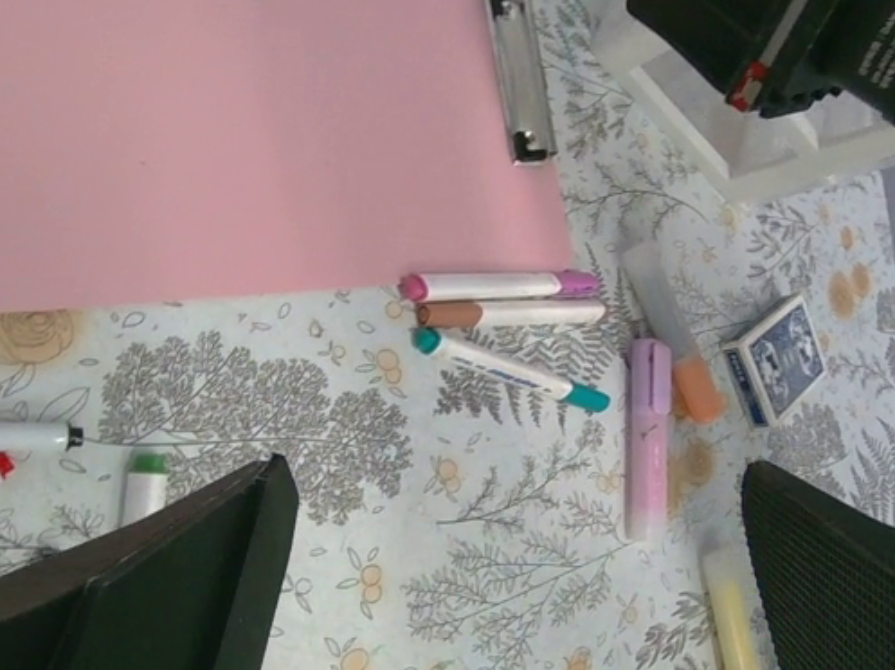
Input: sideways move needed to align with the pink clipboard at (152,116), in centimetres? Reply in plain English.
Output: The lateral shift required before the jaws line up with the pink clipboard at (152,116) is 14.3 centimetres to the left.
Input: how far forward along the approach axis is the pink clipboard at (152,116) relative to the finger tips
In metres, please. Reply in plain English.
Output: Projected onto the approach axis, the distance from the fingertips to the pink clipboard at (152,116) comes to 0.187 metres.
